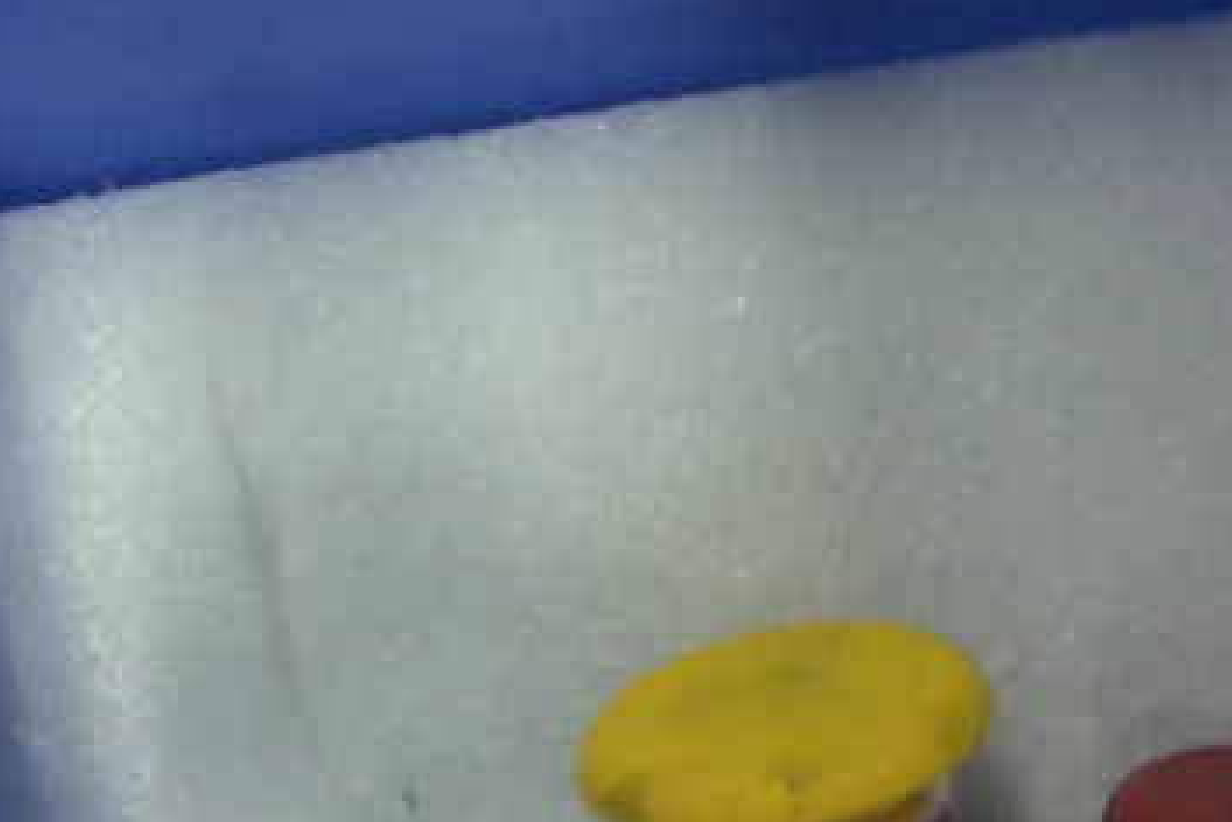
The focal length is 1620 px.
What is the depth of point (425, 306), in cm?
17.4
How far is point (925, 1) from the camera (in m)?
0.163
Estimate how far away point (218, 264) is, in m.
0.175
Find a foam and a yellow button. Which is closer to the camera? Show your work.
Foam: pixel (1083, 358), depth ≈ 17.3 cm
Yellow button: pixel (789, 732), depth ≈ 14.8 cm
Comparison: 14.8 < 17.3
Closer to the camera: yellow button
